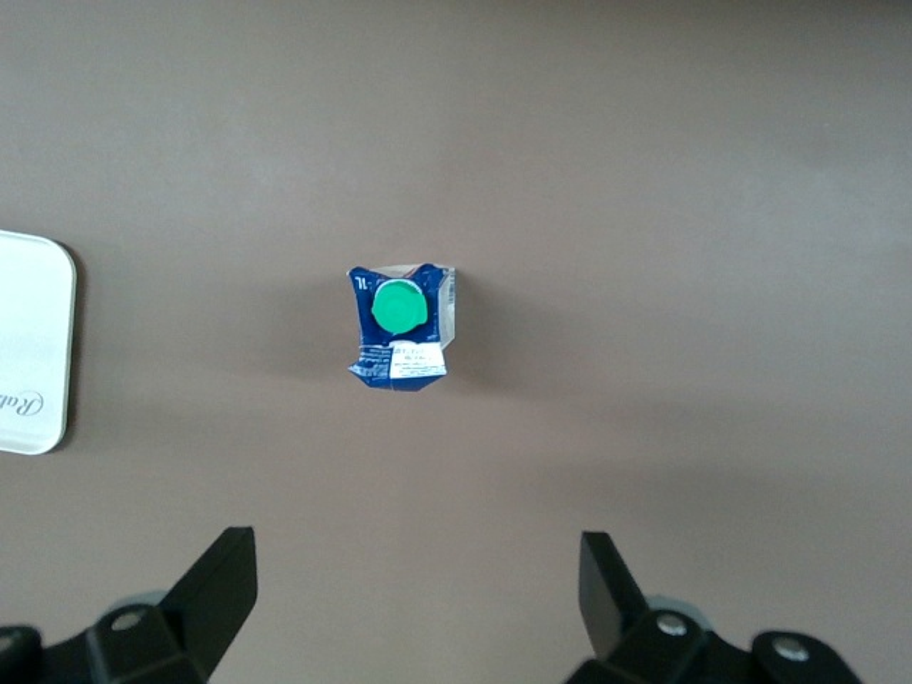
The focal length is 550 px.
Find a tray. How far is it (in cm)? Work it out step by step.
Location: (29, 344)
Edge pixels: (39, 237), (39, 453)
Size in pixels = 453 - 237 = 216 px
True size ≈ 21.8 cm
Depth = focal length · true size / size in pixels = 550 · 21.8 / 216 = 55.5 cm
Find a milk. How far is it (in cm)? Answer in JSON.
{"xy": [401, 325], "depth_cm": 33.8}
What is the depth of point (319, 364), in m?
0.549
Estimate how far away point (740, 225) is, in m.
0.523
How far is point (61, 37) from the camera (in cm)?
50.8
